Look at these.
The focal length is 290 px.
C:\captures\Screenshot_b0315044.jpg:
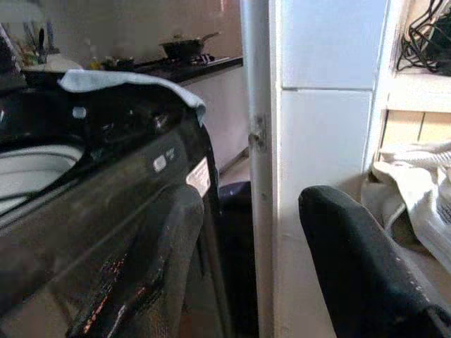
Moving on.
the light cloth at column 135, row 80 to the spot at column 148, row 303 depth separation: 0.369 m
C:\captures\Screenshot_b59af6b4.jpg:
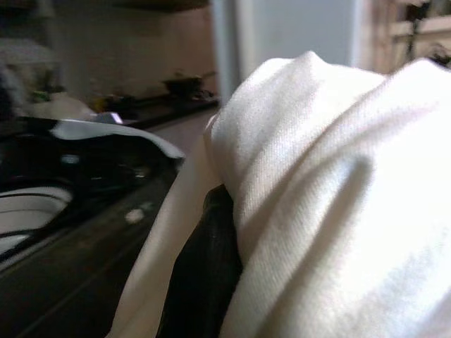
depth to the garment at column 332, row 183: 0.056 m
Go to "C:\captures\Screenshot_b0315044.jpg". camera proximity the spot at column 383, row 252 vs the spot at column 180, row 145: the spot at column 383, row 252
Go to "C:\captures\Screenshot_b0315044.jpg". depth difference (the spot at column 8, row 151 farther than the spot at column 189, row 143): 0.169 m
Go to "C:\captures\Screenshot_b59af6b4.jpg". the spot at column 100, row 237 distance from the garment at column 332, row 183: 0.306 m
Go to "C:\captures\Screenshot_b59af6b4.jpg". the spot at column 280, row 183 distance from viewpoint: 0.063 m
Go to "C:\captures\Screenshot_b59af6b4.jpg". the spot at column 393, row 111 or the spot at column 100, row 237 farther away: the spot at column 100, row 237
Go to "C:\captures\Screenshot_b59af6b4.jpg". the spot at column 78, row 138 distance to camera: 0.491 m
